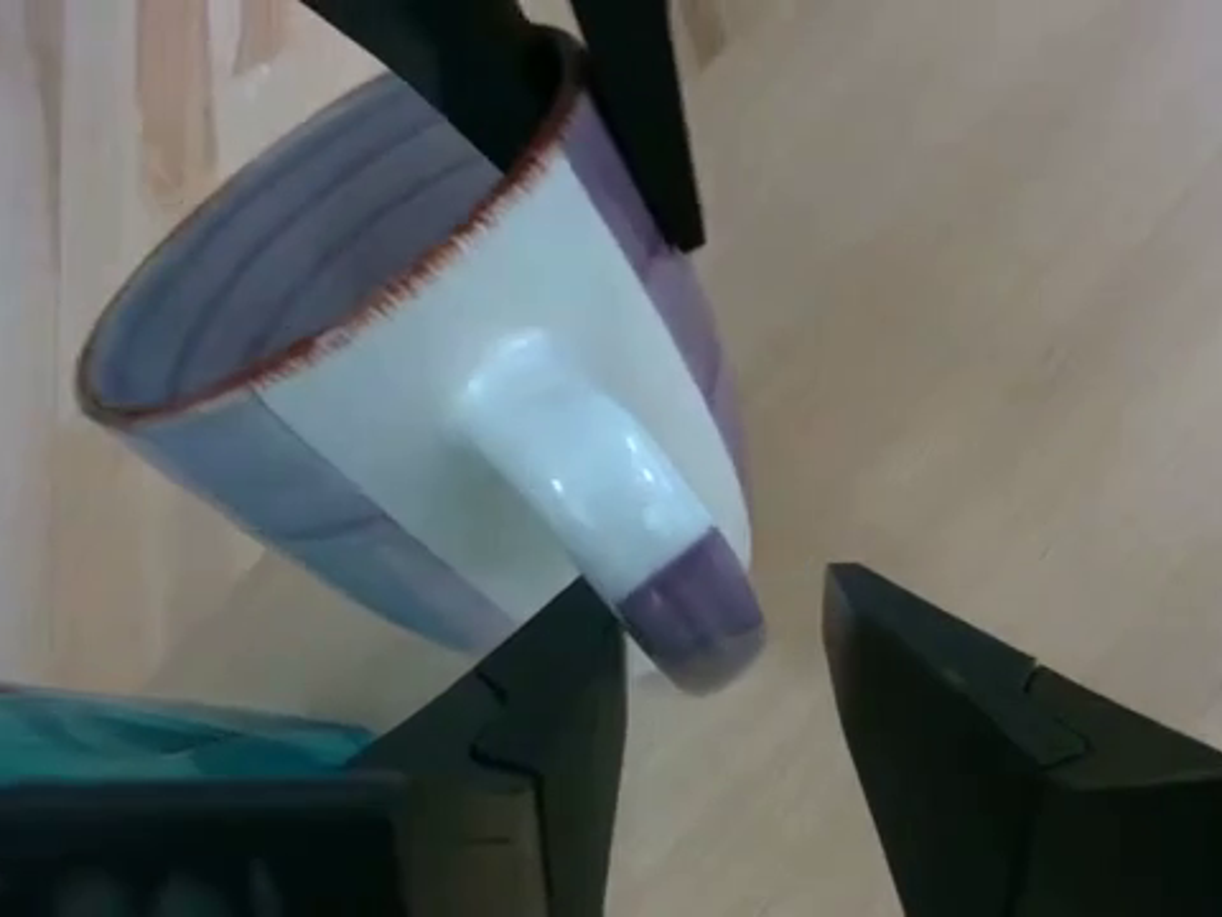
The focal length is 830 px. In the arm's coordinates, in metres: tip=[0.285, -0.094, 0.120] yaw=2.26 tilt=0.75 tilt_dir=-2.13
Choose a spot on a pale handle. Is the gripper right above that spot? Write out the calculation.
Pale handle: at (584, 492)
Going straight down, the gripper lands at: (747, 596)
Gap right in the image ≈ -0.013 m
Gap up in the image ≈ 0.008 m
Image right, in the arm's axes = (cos(yaw), sin(yaw)) = (cos(2.26), sin(2.26)) = (-0.636, 0.772)
Image up, in the arm's axes = (-sin(yaw), cos(yaw)) = (-0.772, -0.636)
Move = gap right × image right + gap up × image up = -0.013 × (-0.636, 0.772) + 0.008 × (-0.772, -0.636) = (0.002, -0.015) m
Target = tip + move = (0.285, -0.094) + (0.002, -0.015) = (0.287, -0.109) m
Distance to move = √(0.002² + (-0.015)²) = 0.015 m
Lined up (within 0.02 m)? 0.015 < 0.02, so yes
